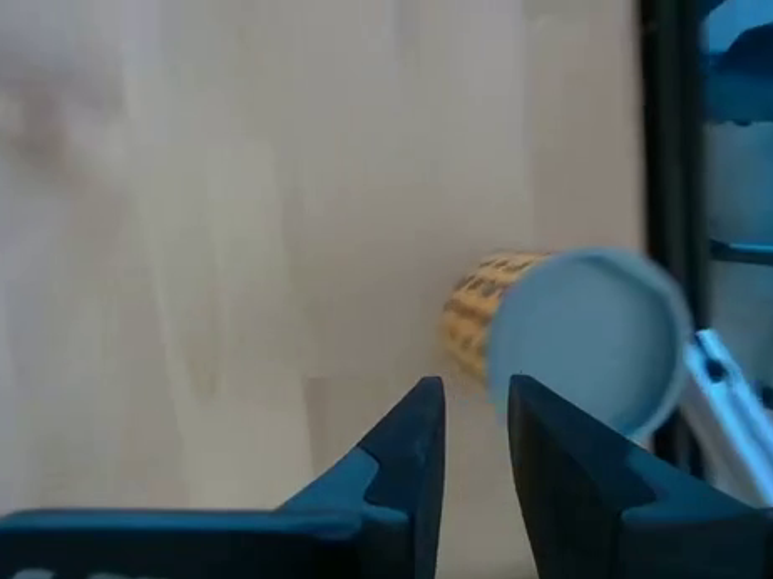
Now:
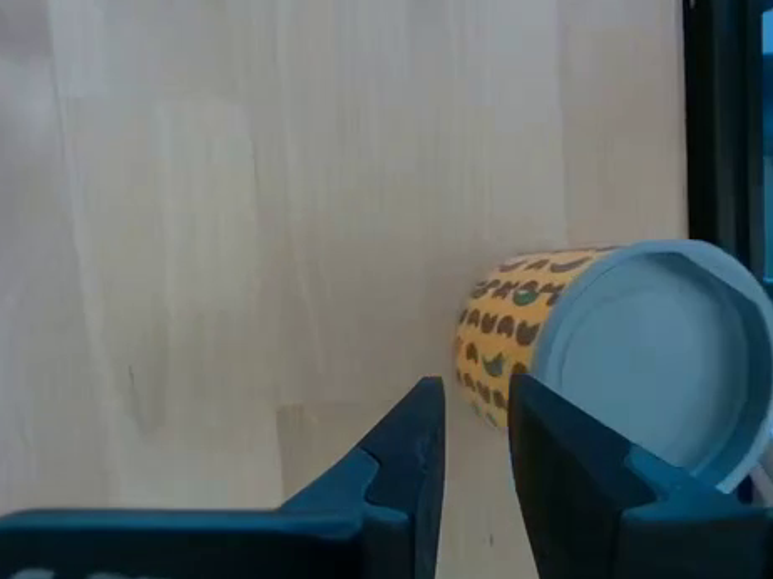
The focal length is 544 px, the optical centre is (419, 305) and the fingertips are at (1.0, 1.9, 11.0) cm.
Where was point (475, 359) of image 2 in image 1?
[456, 339]
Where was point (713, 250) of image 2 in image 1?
[632, 254]
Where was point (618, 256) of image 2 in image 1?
[552, 261]
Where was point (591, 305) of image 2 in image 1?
[533, 301]
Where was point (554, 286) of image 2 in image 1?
[504, 285]
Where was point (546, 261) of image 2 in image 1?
[506, 262]
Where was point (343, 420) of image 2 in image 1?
[356, 389]
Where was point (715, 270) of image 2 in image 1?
[631, 271]
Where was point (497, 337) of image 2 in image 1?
[467, 322]
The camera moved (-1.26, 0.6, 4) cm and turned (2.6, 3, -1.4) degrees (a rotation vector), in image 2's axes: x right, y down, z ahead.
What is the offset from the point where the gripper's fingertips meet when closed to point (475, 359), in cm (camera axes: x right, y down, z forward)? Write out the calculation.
In image 1: (456, 339)
Lens distortion: small
With the camera's turn undone = (456, 339) rotated by (-2.6, -3, 1.4) degrees = (426, 364)
Parallax in x = 426 - 475 = -49 px
Pixels from centre = 426 - 419 = 7 px
Depth = (focal length * move right - pixels from centre * move ahead) / parallax = (544 * (-1.26) - 7 * 4) / (-49) = (-685.44 - 28) / (-49) = -713.44 / (-49) = 14.6 cm
Right of the camera = (x - centre x) * depth / focal length = (475 - 419) * 14.6 / 544 = 1.5 cm
Down from the camera = (y - centre y) * depth / focal length = (359 - 305) * 14.6 / 544 = 1.4 cm
Offset = (right, down, depth) - fingertips = (1.5, 1.4, 14.6) - (1.0, 1.9, 11.0) = (0.5, -0.5, 3.6) cm
Between the fingers? no
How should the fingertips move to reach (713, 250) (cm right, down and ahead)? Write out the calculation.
In image 1: (632, 254)
Lens distortion: small
With the camera's turn undone = (632, 254) rotated by (-2.6, -3, 1.4) degrees = (600, 284)
Parallax in x = 600 - 713 = -113 px
Pixels from centre = 600 - 419 = 181 px
Depth = (focal length * move right - pixels from centre * move ahead) / parallax = (544 * (-1.26) - 181 * 4) / (-113) = (-685.44 - 724) / (-113) = -1409.44 / (-113) = 12.5 cm
Right of the camera = (x - centre x) * depth / focal length = (713 - 419) * 12.5 / 544 = 6.8 cm
Down from the camera = (y - centre y) * depth / focal length = (250 - 305) * 12.5 / 544 = -1.3 cm
Offset = (right, down, depth) - fingertips = (6.8, -1.3, 12.5) - (1.0, 1.9, 11.0) = (5.8, -3.2, 1.5) cm
Between the fingers? no
